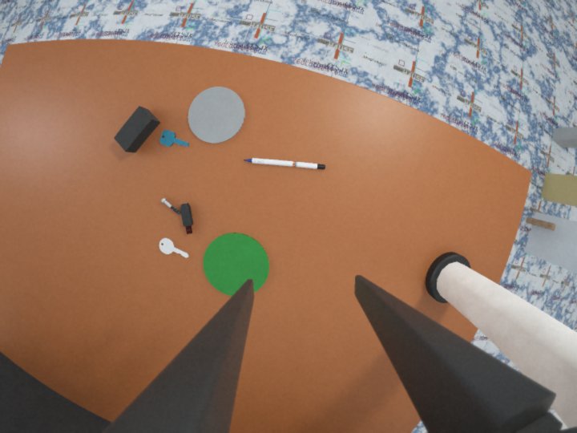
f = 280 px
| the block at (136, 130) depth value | 34.6 centimeters |
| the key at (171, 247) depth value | 40.5 centimeters |
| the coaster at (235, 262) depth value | 41.1 centimeters |
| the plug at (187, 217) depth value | 38.9 centimeters |
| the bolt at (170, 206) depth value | 39.1 centimeters |
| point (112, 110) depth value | 36.9 centimeters |
